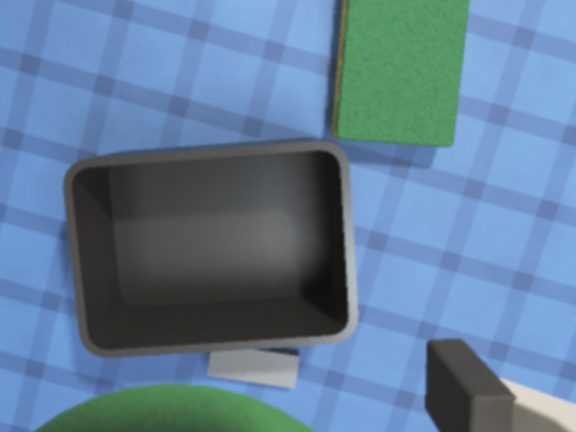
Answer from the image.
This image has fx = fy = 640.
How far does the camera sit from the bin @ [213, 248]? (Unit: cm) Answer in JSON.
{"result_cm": 39.1}
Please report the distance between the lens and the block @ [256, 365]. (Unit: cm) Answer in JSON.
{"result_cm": 39.4}
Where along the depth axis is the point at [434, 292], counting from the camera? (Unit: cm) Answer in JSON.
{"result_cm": 40.4}
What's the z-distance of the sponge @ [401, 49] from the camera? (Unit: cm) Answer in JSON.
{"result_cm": 35.4}
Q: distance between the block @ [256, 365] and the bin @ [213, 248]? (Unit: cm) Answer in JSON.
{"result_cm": 7.7}
